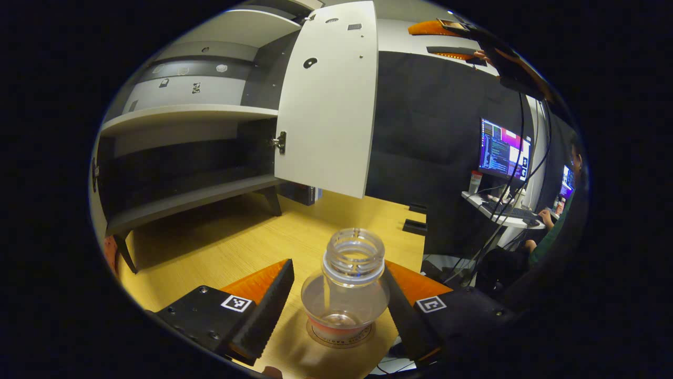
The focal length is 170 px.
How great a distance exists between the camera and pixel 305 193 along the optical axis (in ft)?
1.709

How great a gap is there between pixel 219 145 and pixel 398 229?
0.617m

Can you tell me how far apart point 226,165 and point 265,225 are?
0.275 m

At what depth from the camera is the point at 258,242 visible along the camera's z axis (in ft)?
1.122

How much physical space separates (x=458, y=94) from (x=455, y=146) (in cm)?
40.2

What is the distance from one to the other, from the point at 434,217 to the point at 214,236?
119.8 cm

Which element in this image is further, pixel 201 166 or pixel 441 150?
pixel 441 150

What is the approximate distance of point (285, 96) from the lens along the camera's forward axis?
332mm

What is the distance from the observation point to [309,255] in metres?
0.323

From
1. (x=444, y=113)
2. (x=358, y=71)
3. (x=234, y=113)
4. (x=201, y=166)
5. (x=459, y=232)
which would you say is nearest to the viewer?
(x=358, y=71)

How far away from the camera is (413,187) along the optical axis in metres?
1.006

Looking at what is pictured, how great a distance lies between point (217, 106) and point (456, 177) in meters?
1.156

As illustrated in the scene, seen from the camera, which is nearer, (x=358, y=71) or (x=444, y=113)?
(x=358, y=71)

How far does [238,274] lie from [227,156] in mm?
418

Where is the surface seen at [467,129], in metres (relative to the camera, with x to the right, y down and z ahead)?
(0.797, -0.426, 0.713)

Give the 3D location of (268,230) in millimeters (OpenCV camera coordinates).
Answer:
(-169, 112, 394)

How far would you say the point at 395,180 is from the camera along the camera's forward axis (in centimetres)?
104.6

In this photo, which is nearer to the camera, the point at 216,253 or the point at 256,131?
the point at 216,253

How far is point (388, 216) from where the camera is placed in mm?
510

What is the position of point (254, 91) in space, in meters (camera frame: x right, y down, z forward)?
(-0.265, -0.371, 0.409)

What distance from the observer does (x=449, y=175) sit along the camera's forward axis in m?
0.864

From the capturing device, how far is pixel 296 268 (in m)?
0.284

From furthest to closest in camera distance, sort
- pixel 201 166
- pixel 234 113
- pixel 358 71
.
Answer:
pixel 201 166 → pixel 234 113 → pixel 358 71
